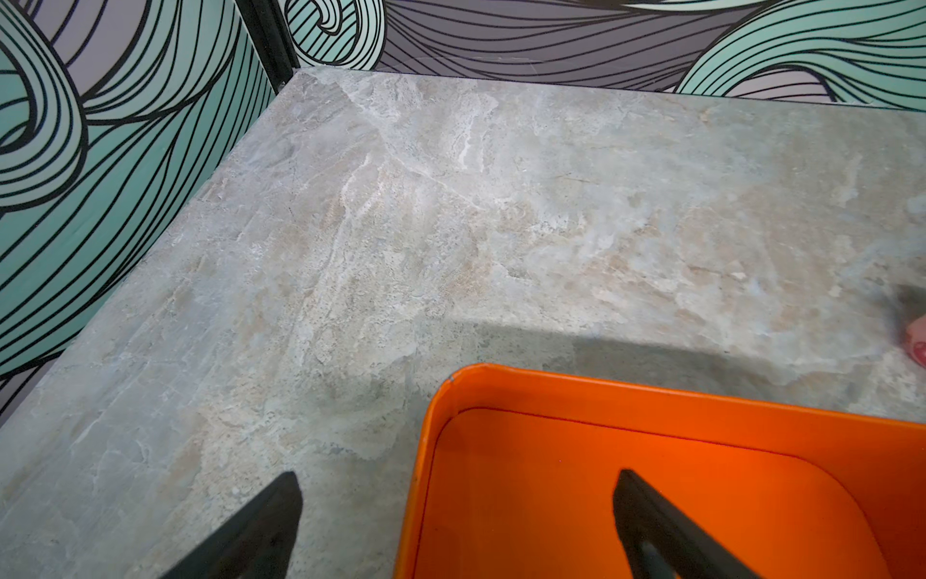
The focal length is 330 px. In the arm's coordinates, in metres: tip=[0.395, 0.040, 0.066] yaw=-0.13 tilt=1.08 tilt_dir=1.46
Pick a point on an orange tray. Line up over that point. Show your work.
Orange tray: at (802, 485)
Going straight down, the gripper lands at: (458, 503)
Gap right in the picture: about 0.151 m
Gap up in the picture: about 0.005 m
Picture right, in the arm's axes = (cos(yaw), sin(yaw)) = (cos(-0.13), sin(-0.13)) = (0.992, -0.130)
Picture up, in the arm's axes = (-sin(yaw), cos(yaw)) = (0.130, 0.992)
Move = gap right * picture right + gap up * picture up = 0.151 * (0.992, -0.130) + 0.005 * (0.130, 0.992) = (0.150, -0.015) m
New position = tip + move = (0.395, 0.040) + (0.150, -0.015) = (0.545, 0.025) m
Length of the move = sqrt(0.150^2 + (-0.015)^2) = 0.151 m
Already lined up (within 0.02 m)? 0.151 >= 0.02, so no
